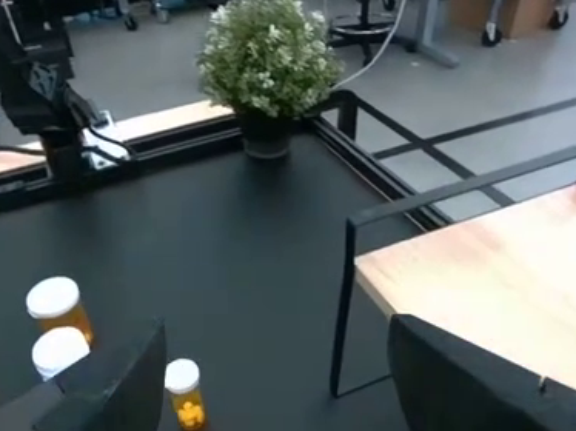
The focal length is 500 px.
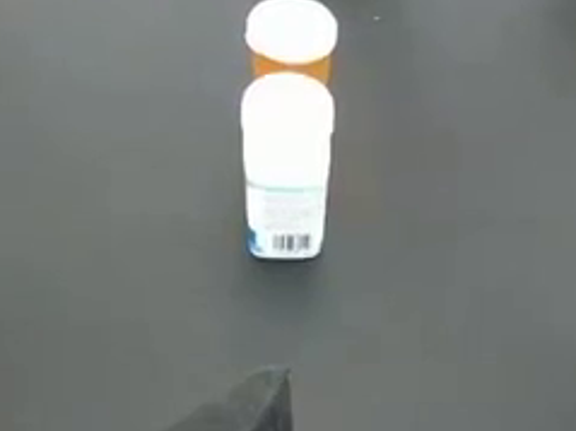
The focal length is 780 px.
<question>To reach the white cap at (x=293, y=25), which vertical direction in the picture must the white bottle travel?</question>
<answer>up</answer>
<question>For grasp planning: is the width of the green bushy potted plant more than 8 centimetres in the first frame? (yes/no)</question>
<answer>yes</answer>
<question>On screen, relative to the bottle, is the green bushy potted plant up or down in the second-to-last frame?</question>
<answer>up</answer>
